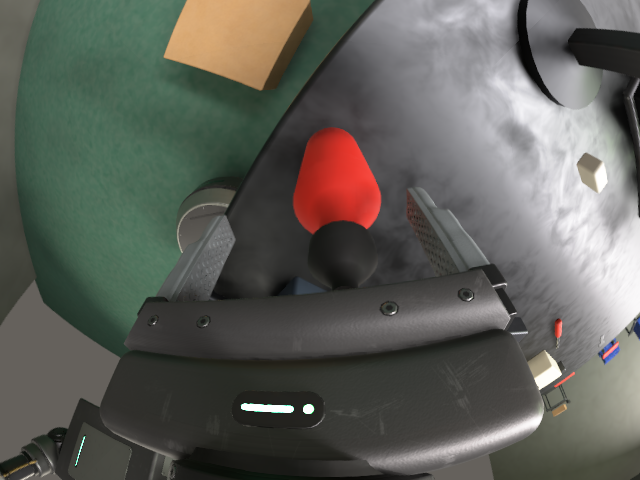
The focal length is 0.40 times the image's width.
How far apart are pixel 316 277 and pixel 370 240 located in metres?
0.033

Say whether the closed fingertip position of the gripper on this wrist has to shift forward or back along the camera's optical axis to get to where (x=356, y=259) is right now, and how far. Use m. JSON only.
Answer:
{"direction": "back", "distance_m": 0.037}

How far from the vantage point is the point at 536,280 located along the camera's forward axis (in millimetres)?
427

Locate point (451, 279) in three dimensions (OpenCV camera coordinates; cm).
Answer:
(3.6, 1.1, 6.2)

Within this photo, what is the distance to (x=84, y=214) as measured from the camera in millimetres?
1305

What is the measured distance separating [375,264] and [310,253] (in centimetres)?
3.3

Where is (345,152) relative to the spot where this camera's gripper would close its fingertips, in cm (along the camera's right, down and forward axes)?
(2.2, -5.2, 3.4)

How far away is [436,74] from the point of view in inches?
9.17

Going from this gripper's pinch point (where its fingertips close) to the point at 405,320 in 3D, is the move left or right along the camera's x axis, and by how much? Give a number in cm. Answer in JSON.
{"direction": "right", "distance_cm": 2.3}

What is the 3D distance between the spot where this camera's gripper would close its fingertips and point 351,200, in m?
0.024

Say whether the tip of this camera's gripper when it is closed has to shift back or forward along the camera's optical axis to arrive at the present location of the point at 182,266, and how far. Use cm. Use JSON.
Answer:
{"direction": "back", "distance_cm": 4.1}

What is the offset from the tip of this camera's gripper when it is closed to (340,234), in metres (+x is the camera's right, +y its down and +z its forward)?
(0.012, 0.013, -0.035)

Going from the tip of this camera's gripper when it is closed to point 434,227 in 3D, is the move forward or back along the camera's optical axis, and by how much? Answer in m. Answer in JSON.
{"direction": "back", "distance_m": 0.048}

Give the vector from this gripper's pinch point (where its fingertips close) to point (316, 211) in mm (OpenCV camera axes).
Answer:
(1, -3, 7)

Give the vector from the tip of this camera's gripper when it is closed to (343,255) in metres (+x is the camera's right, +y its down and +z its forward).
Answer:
(0.013, 0.022, -0.038)

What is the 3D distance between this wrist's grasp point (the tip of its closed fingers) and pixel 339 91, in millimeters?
185

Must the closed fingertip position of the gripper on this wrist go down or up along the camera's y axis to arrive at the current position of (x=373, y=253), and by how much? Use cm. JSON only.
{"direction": "down", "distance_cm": 2.2}

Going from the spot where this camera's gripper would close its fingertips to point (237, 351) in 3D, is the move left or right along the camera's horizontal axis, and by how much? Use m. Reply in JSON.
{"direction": "left", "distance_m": 0.017}

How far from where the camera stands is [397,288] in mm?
63

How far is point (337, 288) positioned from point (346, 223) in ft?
0.113
